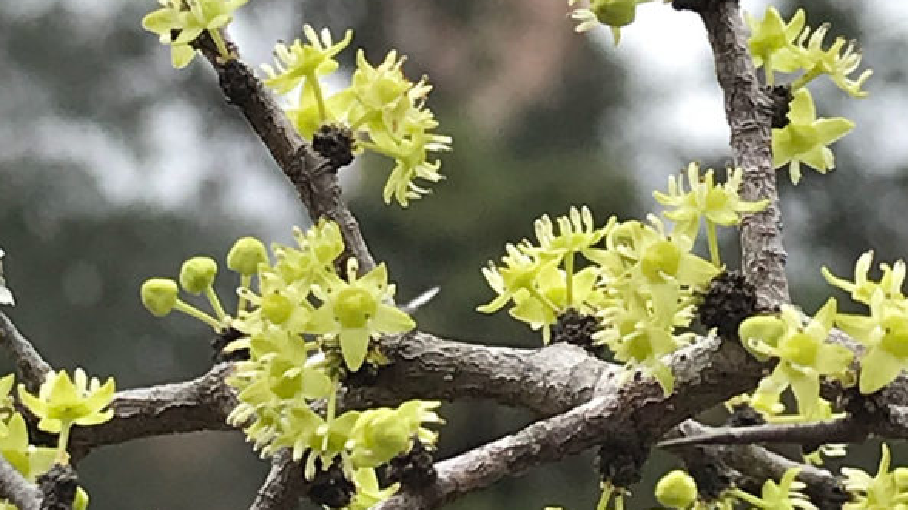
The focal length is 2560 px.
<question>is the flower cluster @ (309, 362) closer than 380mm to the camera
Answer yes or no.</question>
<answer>yes</answer>
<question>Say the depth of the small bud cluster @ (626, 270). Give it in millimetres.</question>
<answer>184mm</answer>
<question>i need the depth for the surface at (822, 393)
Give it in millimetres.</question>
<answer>181mm</answer>
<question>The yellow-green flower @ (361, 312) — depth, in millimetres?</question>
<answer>184mm</answer>
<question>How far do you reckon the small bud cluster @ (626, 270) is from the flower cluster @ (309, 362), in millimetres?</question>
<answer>25mm</answer>
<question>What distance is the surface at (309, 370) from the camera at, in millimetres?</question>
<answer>186mm</answer>
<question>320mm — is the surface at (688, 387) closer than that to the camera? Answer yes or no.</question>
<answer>yes</answer>
